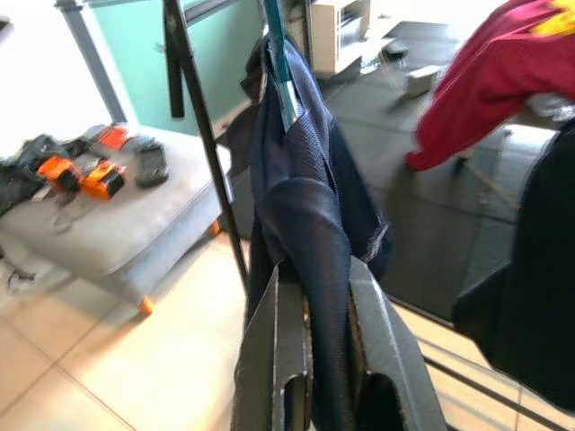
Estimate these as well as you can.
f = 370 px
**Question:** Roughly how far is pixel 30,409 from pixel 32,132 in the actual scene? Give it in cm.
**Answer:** 76.9 cm.

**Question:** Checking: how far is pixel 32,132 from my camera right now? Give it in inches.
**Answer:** 42.7 in.

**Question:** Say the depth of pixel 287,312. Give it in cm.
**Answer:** 7.0 cm.

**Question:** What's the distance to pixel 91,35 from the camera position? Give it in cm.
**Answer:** 114.0 cm.

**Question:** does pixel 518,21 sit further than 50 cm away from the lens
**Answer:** Yes.

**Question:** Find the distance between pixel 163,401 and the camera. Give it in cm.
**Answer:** 91.3 cm.

